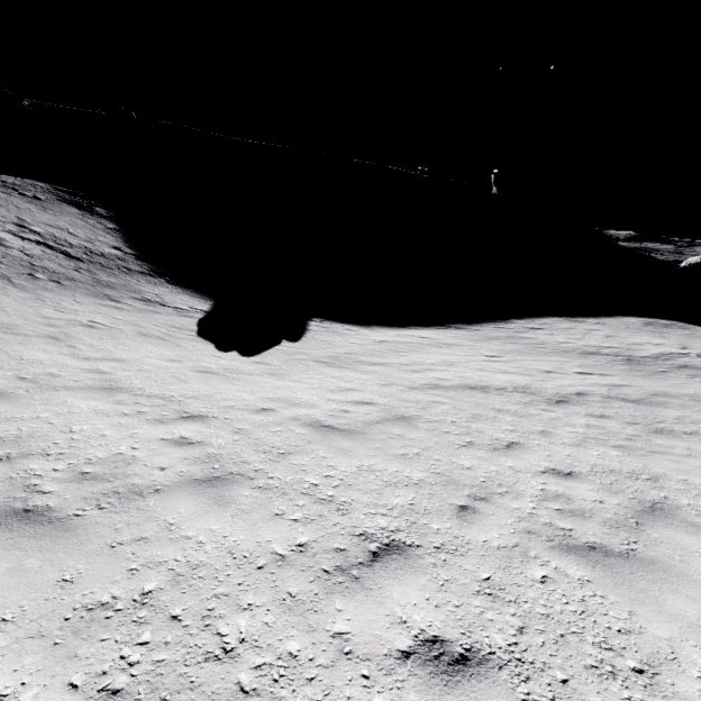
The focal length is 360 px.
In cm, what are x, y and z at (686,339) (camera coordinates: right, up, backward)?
(1981, 59, -2121)

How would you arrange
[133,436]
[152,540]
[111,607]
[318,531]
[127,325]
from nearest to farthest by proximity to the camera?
[111,607] < [152,540] < [318,531] < [133,436] < [127,325]

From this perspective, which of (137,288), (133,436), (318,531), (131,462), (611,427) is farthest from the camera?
(137,288)

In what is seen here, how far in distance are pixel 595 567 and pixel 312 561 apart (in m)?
2.87

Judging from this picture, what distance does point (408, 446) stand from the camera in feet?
20.3

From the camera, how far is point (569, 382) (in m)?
12.0

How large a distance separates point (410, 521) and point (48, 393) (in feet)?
21.3

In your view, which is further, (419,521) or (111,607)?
(419,521)

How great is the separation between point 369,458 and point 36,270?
18148 millimetres

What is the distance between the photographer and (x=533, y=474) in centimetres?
561

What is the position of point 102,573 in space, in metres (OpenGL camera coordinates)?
(-1.99, -1.80, -2.87)

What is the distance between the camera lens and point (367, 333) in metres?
18.7

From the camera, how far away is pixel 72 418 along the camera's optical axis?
216 inches

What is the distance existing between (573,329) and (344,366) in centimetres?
1745

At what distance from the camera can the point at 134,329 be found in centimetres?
1195

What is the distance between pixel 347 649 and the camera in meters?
2.54

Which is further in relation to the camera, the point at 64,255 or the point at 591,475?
the point at 64,255

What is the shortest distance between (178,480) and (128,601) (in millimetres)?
1650

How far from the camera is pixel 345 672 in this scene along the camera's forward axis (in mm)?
2389

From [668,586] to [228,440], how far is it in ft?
17.6

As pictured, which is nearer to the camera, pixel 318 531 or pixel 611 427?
pixel 318 531

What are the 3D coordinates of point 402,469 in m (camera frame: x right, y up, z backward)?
(0.77, -1.75, -5.26)

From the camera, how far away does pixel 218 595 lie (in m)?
2.82
